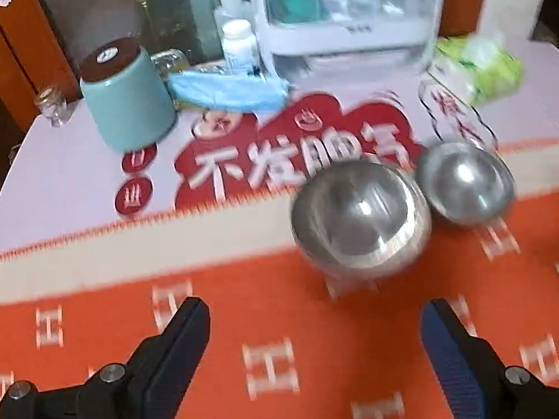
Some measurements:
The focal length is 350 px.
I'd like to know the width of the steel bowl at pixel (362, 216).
4.7 inches
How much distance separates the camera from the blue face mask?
17.6 inches
